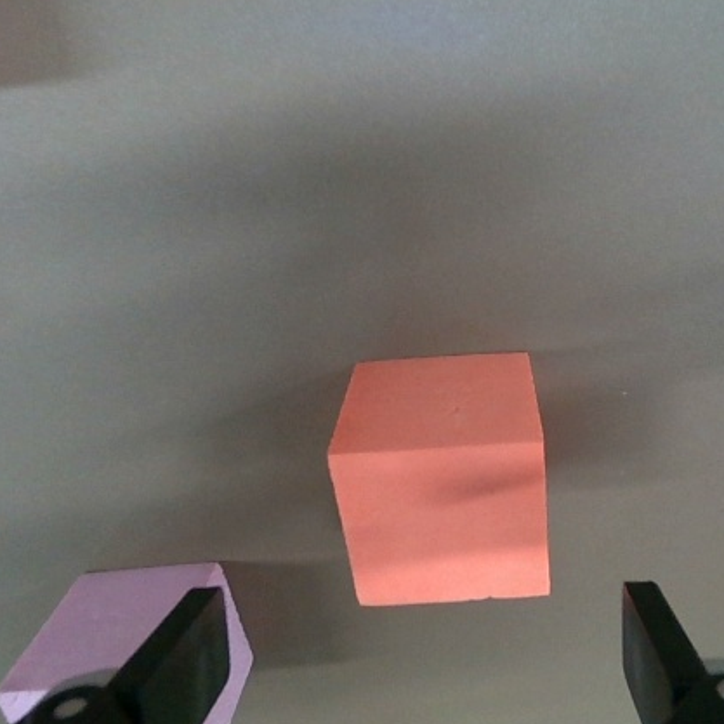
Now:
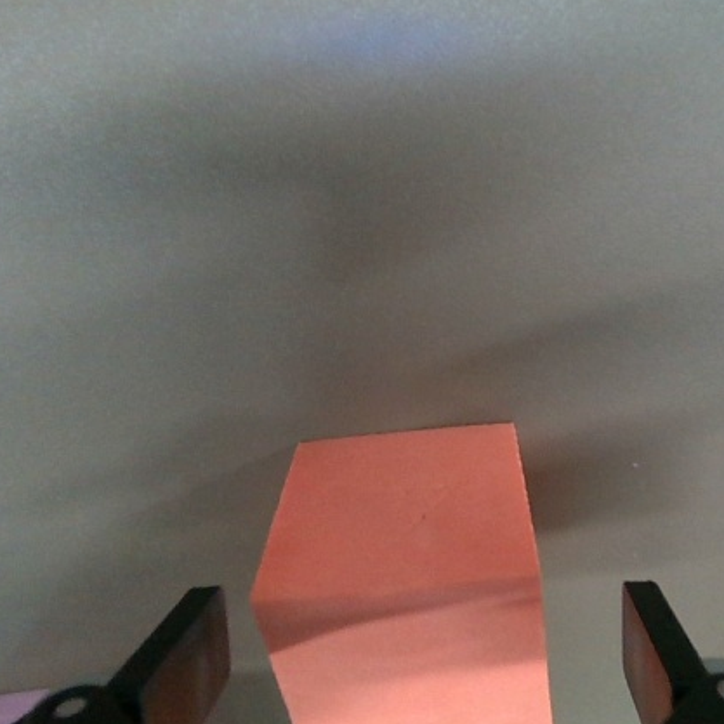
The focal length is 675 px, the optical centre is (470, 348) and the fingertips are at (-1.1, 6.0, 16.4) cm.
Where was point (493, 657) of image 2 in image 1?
[506, 515]
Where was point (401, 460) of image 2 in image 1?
[438, 374]
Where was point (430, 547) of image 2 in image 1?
[461, 425]
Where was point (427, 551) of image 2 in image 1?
[459, 428]
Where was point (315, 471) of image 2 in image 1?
[370, 380]
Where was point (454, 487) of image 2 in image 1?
[479, 391]
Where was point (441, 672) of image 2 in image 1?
[466, 527]
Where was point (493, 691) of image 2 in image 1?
[505, 546]
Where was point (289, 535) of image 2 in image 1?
[353, 419]
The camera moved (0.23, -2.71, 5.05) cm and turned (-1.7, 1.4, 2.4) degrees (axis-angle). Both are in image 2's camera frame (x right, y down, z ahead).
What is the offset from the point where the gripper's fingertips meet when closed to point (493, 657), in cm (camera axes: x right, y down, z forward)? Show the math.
Same point in image 1: (506, 515)
Lens distortion: small
With the camera's turn undone = (506, 515) rotated by (1.7, -1.4, -2.4) degrees = (496, 492)
Disparity in y = 492 - 657 = -165 px
Pixels from centre = 492 - 348 = 144 px
Depth = (focal length · move down - pixels from centre · move ahead) / disparity = (675 · (-2.71) - 144 · 5.05) / (-165) = (-1829.25 - 727.2) / (-165) = -2556.45 / (-165) = 15.5 cm
Right of the camera = (x - centre x) · depth / focal length = (493 - 470) · 15.5 / 675 = 0.5 cm
Down from the camera = (y - centre y) · depth / focal length = (657 - 348) · 15.5 / 675 = 7.1 cm
Offset = (right, down, depth) - fingertips = (0.5, 7.1, 15.5) - (-1.1, 6.0, 16.4) = (1.6, 1.1, -0.9) cm
Between the fingers? maybe
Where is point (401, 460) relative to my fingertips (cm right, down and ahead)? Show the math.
Same point in image 1: (438, 374)
Lens distortion: small
With the camera's turn undone = (438, 374) rotated by (1.7, -1.4, -2.4) degrees = (422, 356)
Disparity in y = 356 - 460 = -104 px
Pixels from centre = 356 - 348 = 8 px
Depth = (focal length · move down - pixels from centre · move ahead) / disparity = (675 · (-2.71) - 8 · 5.05) / (-104) = (-1829.25 - 40.4) / (-104) = -1869.65 / (-104) = 18.0 cm
Right of the camera = (x - centre x) · depth / focal length = (401 - 470) · 18.0 / 675 = -1.8 cm
Down from the camera = (y - centre y) · depth / focal length = (460 - 348) · 18.0 / 675 = 3.0 cm
Offset = (right, down, depth) - fingertips = (-1.8, 3.0, 18.0) - (-1.1, 6.0, 16.4) = (-0.7, -3.0, 1.6) cm
Between the fingers? no
